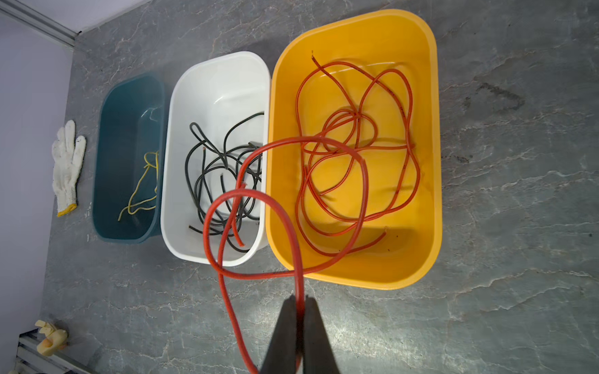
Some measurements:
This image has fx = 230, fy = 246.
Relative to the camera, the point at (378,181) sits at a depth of 26.6cm.
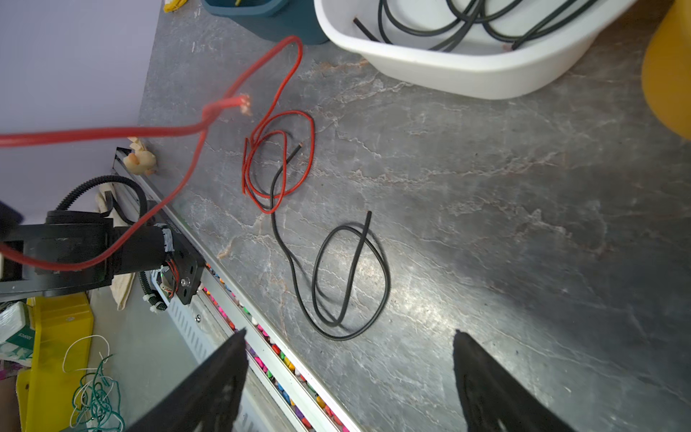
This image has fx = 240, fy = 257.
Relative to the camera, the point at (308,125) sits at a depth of 24.1cm.
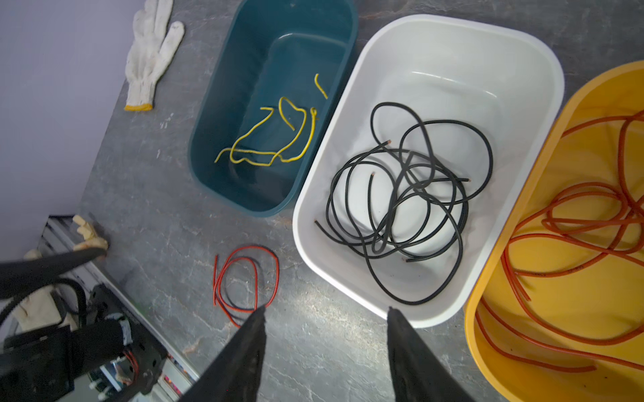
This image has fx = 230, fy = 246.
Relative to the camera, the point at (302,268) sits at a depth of 29.0cm.
